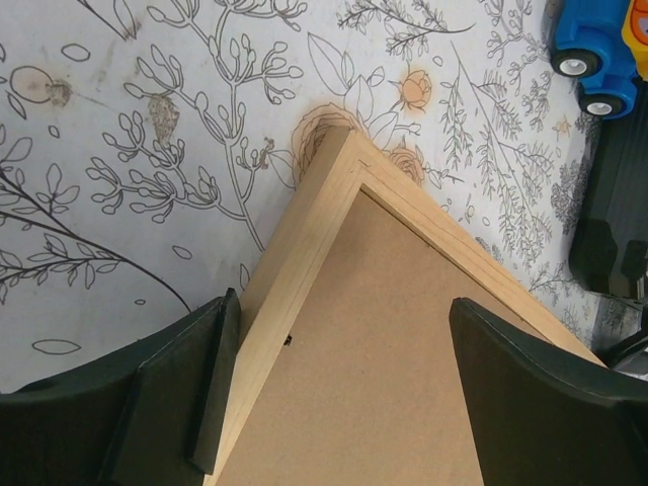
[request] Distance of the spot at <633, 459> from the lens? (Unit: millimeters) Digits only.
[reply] 53
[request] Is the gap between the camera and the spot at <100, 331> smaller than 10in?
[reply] Yes
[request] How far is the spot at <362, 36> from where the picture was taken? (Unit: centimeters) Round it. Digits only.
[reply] 17
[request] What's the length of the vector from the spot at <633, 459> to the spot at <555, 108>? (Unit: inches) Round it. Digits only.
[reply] 11
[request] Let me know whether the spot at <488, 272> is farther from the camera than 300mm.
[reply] No
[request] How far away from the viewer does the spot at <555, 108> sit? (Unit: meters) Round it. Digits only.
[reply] 0.27
